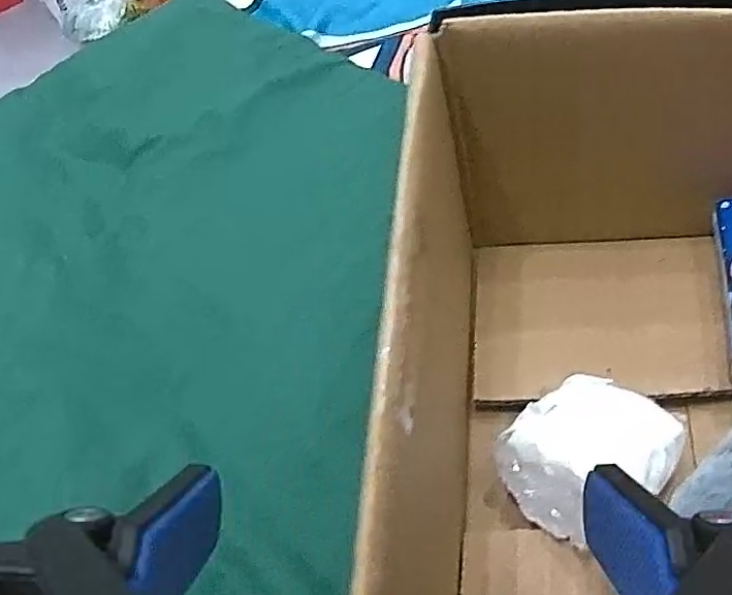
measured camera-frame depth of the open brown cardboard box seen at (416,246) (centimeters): 16
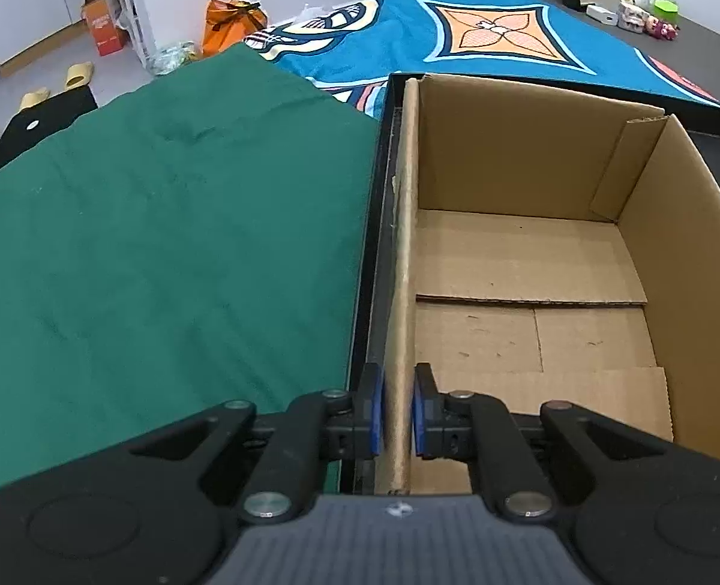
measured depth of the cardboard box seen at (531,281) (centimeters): 23
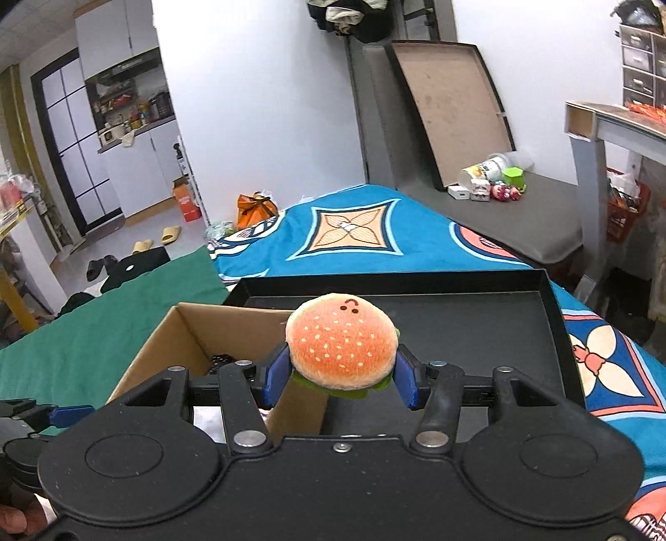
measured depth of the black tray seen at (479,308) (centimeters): 32
